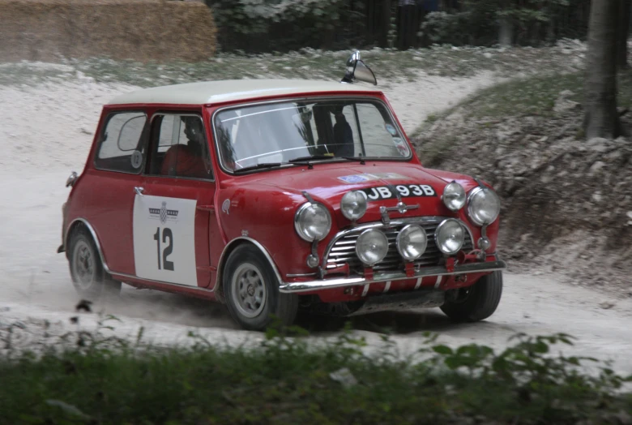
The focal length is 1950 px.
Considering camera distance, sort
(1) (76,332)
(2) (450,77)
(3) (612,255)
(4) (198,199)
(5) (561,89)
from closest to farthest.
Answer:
(1) (76,332)
(4) (198,199)
(3) (612,255)
(5) (561,89)
(2) (450,77)

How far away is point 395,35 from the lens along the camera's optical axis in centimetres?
5737

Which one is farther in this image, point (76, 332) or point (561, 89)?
point (561, 89)

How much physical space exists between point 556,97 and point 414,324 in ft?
37.8

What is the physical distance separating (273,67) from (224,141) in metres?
28.6

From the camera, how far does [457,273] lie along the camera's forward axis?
12.8m

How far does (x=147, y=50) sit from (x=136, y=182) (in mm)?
31606

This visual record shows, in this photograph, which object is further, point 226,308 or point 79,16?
point 79,16

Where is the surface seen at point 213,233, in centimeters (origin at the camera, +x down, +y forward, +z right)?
(15, 1334, -70)

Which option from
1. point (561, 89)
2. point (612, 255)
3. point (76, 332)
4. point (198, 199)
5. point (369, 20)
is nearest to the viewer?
point (76, 332)

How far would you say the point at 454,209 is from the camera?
12.8 metres

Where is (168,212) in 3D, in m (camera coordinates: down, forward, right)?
(0.00, 14.23, -1.07)

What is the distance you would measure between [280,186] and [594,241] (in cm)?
713

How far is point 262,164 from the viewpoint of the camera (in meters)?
13.7

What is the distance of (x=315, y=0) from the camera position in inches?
1961

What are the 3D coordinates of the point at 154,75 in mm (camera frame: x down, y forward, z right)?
(-2818, 40031, -3316)

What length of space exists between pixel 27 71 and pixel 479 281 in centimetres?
2547

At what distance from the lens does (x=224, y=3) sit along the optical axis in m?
51.0

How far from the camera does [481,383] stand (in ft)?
28.5

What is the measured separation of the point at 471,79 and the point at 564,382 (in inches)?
1237

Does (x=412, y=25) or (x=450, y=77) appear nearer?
(x=450, y=77)

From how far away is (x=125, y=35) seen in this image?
4553cm

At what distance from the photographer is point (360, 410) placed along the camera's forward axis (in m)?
8.05
